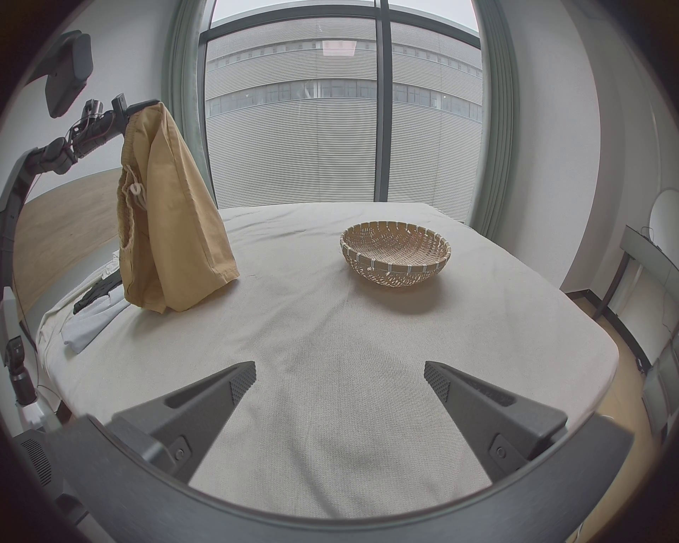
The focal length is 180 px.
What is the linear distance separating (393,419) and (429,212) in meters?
1.177

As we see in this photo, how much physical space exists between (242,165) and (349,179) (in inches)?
35.43

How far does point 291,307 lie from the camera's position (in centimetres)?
35.1

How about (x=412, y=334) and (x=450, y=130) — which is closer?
(x=412, y=334)

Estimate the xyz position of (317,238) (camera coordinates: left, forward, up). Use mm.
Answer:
(79, 656, 121)

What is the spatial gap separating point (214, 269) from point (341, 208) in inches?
34.97

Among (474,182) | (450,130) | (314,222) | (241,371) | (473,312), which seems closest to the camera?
(241,371)

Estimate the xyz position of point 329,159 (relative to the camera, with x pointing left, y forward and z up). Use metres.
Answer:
(0.072, 1.300, 0.878)

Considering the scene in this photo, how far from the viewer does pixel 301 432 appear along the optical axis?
0.540ft

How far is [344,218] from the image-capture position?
0.882m

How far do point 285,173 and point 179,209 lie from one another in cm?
124.7

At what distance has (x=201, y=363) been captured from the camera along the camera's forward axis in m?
0.234

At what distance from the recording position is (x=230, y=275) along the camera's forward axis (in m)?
0.402

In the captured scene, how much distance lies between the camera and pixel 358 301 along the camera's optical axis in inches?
14.20

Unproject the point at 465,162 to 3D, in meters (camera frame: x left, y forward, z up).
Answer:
(-1.045, 1.176, 0.904)

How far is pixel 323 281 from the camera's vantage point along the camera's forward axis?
426 millimetres

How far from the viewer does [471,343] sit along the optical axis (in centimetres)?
25.8

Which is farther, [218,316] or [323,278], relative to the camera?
[323,278]

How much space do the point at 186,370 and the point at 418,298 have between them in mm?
453

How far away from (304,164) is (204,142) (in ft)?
2.927

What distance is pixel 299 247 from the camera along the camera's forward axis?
59.2 cm

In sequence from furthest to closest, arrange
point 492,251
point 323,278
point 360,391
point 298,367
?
point 492,251, point 323,278, point 298,367, point 360,391

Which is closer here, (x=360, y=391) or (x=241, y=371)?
(x=241, y=371)
